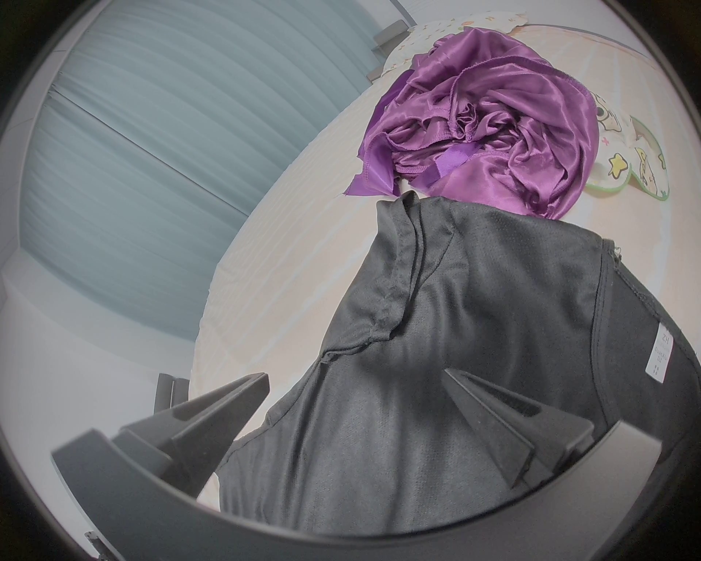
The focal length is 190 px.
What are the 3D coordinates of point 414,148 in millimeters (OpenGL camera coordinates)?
(65, 133, -160)

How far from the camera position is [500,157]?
0.354 feet

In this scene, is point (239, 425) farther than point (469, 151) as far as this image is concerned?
No

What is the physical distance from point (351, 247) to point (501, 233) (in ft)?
0.543

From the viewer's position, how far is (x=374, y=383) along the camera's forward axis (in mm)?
133

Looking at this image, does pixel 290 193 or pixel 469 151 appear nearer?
pixel 469 151

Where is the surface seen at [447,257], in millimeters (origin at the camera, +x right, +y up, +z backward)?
(72, 18, -129)

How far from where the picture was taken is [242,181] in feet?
3.577

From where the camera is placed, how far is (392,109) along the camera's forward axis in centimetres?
17.1

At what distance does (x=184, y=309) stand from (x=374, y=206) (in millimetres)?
2095

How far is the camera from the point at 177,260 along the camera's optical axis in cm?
120.0

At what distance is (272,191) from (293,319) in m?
0.825

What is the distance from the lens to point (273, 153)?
105.9 cm

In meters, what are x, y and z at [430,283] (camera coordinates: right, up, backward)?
(0.060, -0.002, -0.133)

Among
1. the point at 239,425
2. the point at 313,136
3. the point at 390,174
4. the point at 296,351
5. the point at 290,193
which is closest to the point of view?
the point at 239,425

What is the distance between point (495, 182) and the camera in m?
0.108

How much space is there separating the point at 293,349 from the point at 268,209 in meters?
0.635

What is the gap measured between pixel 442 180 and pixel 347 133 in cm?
50.3

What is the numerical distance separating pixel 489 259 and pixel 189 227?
1665mm

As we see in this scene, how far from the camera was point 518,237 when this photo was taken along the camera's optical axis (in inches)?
3.37

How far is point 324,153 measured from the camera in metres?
0.529

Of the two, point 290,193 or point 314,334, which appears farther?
point 290,193

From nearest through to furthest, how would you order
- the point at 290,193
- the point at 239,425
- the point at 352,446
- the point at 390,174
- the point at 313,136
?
the point at 239,425 < the point at 352,446 < the point at 390,174 < the point at 290,193 < the point at 313,136
